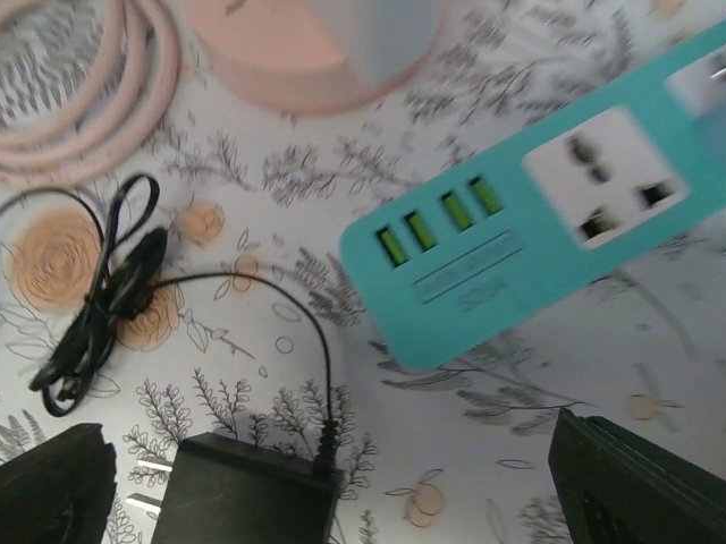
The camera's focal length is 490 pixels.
* **camera distance difference point (x=262, y=99) vs point (x=464, y=169):** 3cm
* **camera distance difference point (x=23, y=108) vs point (x=651, y=234):** 6cm
* **camera distance difference point (x=59, y=275) vs point (x=412, y=273):** 4cm
* **point (x=262, y=99) distance from point (x=23, y=108):** 11cm
* **dist point (x=180, y=209) to point (x=651, y=234):** 16cm
